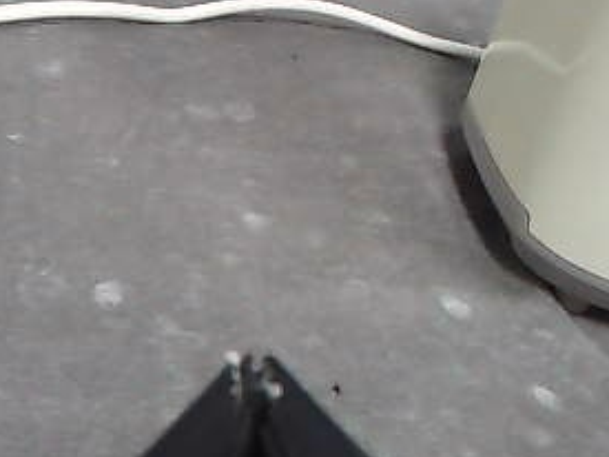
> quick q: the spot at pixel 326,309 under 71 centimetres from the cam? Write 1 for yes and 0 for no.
1
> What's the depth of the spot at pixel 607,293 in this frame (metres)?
roughly 0.367 metres
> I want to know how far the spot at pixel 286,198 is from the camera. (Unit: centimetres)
roughly 40.0 centimetres
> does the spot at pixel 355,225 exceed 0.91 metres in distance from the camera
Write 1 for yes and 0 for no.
0
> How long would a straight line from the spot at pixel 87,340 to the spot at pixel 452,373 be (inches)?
roughly 4.7 inches
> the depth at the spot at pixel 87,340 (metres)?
roughly 0.306 metres
